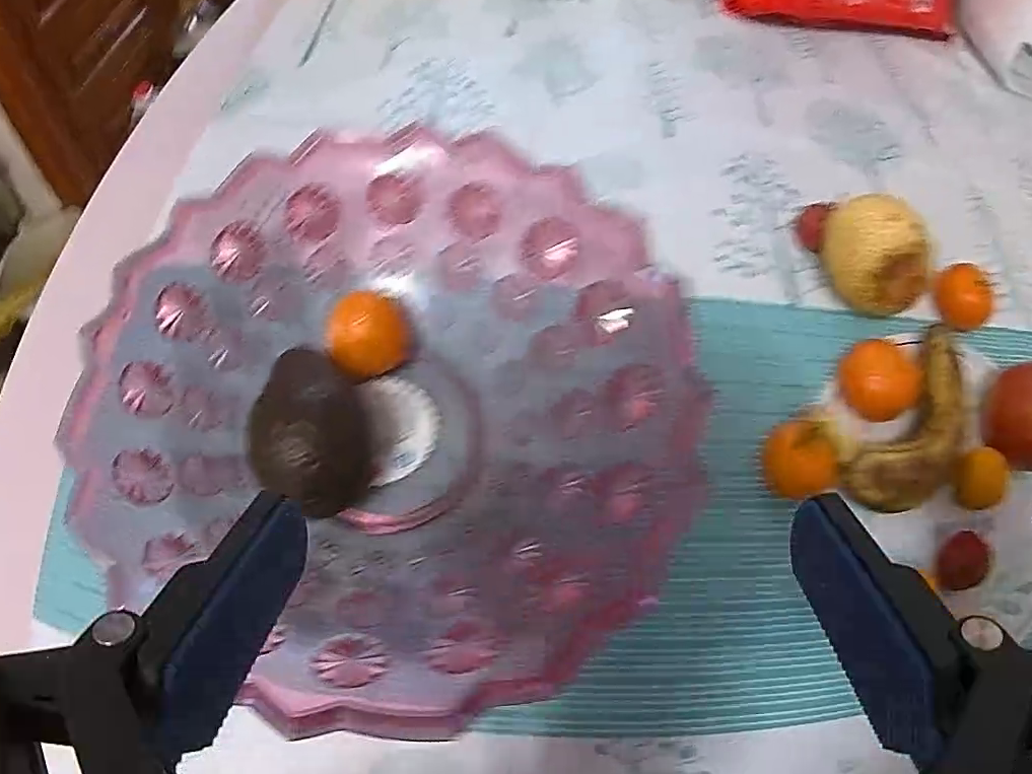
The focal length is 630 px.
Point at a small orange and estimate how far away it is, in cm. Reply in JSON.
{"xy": [368, 333], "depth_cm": 27.7}
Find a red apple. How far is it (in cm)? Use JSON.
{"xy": [1030, 417], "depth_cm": 26.6}
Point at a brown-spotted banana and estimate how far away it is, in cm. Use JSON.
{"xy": [911, 442], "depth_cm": 26.8}
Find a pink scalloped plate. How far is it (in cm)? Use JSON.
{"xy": [566, 452], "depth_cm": 26.6}
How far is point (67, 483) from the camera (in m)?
0.258
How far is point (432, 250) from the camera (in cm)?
31.5
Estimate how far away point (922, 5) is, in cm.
49.9
